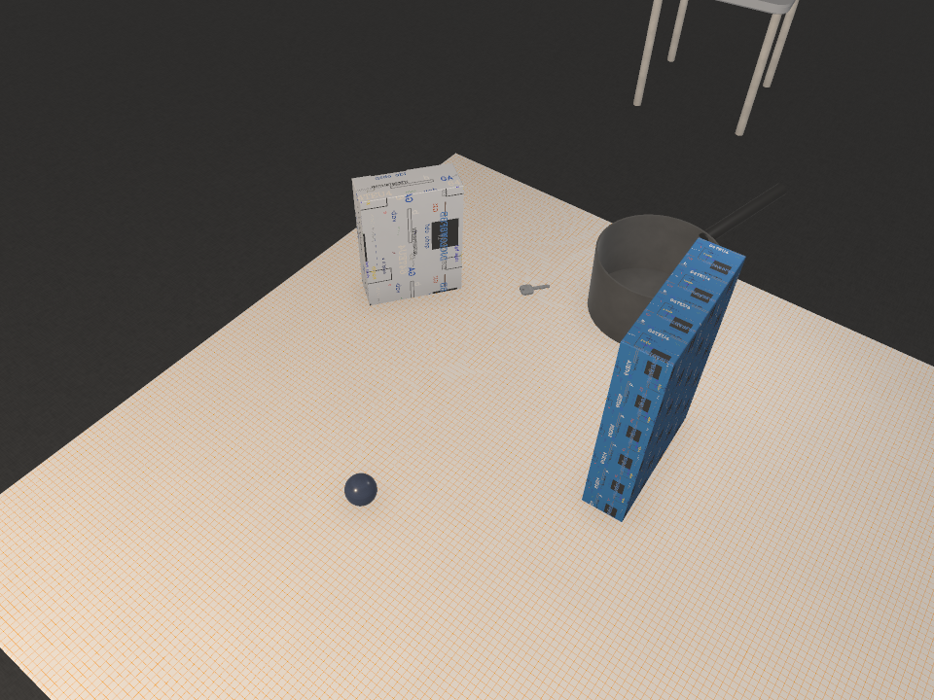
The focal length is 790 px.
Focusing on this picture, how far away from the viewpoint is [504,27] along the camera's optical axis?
3.283 meters

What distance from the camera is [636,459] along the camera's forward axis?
0.935 m

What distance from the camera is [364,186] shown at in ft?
3.824

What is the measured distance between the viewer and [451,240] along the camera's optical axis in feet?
4.077

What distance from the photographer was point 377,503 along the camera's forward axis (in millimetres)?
1047

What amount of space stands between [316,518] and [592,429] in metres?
0.403

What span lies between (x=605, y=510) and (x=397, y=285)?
1.614ft

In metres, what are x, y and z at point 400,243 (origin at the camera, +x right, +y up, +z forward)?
(-0.102, 0.163, 1.217)

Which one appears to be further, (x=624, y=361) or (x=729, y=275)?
(x=729, y=275)

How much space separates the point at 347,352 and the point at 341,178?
1.462 m

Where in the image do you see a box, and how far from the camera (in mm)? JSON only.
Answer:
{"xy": [659, 375], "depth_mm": 826}

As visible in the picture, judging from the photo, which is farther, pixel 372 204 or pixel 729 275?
pixel 372 204

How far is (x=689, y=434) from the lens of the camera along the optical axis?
113.5 centimetres

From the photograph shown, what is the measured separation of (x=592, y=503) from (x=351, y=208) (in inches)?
64.24

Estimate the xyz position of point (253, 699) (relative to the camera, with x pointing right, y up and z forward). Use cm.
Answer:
(-23.6, -38.6, 87.6)

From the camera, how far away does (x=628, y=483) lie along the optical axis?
3.194 feet

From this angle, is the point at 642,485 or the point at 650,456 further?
the point at 642,485

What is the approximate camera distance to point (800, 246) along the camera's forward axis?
2.384 metres
